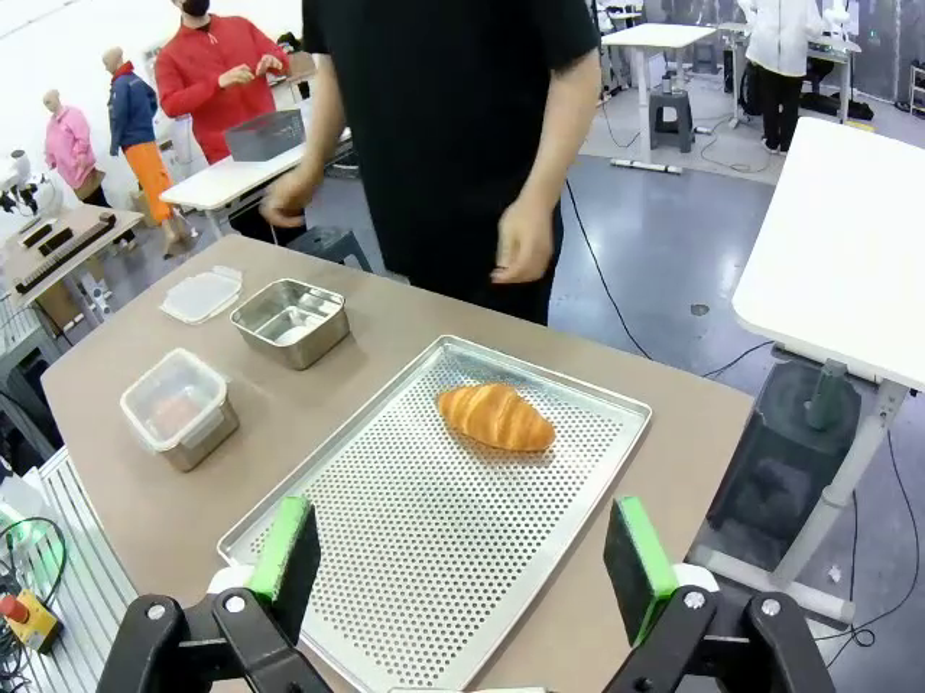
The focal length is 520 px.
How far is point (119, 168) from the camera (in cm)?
328.5
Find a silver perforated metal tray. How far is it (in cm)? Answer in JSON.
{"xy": [390, 533], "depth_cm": 50.1}
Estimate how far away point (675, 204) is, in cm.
273.9
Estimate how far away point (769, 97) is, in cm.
287.7
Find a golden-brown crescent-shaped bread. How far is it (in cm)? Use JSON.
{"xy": [496, 416], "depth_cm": 54.0}
